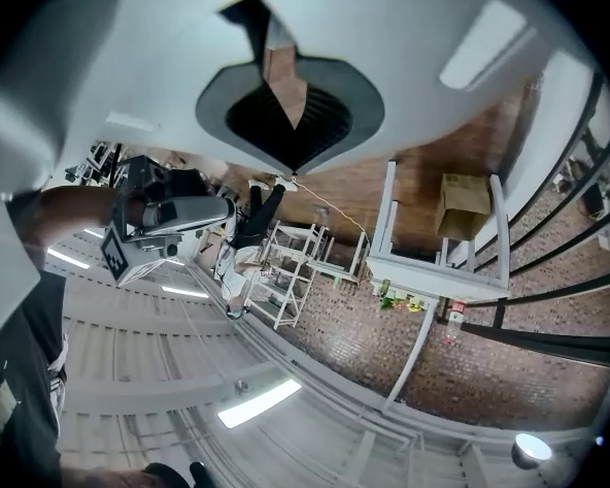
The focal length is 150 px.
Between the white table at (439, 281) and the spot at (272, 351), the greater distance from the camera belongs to the spot at (272, 351).
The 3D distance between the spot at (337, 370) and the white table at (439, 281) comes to 2.42 meters.
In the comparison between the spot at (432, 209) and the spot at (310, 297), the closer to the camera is the spot at (432, 209).
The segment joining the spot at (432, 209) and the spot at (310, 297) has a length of 2.42 meters.
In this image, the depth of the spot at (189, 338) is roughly 2.16 meters.
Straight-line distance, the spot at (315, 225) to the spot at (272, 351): 2.46 meters.
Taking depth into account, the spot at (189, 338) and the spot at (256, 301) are 1.50 meters apart.
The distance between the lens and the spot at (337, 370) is 2.12 meters.
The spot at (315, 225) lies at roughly 2.84 meters from the camera.
